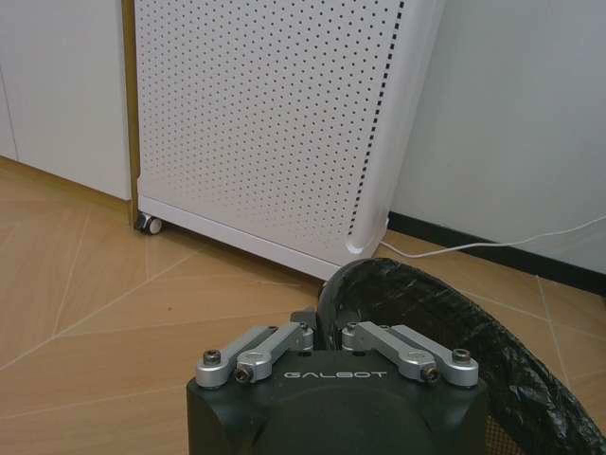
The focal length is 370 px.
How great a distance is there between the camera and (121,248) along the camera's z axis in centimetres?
84.7

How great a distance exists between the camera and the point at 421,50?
25.87 inches

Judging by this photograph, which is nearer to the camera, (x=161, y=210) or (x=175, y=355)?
(x=175, y=355)

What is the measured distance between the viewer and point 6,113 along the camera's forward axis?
96.9cm

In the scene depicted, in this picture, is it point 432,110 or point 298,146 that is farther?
point 432,110

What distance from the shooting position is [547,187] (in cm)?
97.3

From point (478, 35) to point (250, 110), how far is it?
2.088 feet

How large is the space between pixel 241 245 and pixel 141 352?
299mm

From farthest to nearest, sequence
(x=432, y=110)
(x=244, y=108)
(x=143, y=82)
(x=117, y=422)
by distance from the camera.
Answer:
(x=432, y=110) → (x=143, y=82) → (x=244, y=108) → (x=117, y=422)

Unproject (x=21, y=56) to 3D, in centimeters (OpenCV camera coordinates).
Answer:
(-67.5, -41.9, 87.6)

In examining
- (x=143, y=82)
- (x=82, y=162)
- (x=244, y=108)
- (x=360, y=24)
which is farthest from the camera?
(x=82, y=162)

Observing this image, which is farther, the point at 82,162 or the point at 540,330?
the point at 82,162

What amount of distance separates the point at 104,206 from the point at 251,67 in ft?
1.99

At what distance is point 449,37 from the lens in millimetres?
948

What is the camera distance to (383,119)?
1.999ft

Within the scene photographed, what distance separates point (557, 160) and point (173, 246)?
38.62 inches

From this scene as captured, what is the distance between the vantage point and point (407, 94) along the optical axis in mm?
645

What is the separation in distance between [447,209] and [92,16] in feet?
3.26

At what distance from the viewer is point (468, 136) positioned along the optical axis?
1009mm

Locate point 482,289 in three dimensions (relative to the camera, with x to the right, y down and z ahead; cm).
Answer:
(44.5, 14.2, 94.0)

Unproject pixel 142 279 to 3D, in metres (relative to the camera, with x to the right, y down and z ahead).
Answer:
(-0.333, 0.094, 0.758)

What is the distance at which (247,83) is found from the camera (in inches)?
26.60

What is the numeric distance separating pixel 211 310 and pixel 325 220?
274mm
